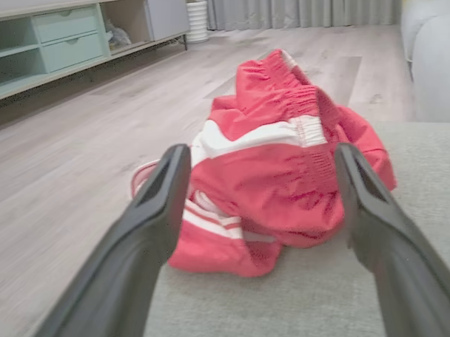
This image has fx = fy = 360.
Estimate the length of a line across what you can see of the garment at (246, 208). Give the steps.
True size: about 16.6 cm
Edge pixels: (192, 272), (336, 103)
Size in pixels = sqrt((336 - 192)^2 + (272 - 103)^2) = 222 px
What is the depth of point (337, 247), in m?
0.27
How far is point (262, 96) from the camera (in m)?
0.29
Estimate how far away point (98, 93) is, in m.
2.11
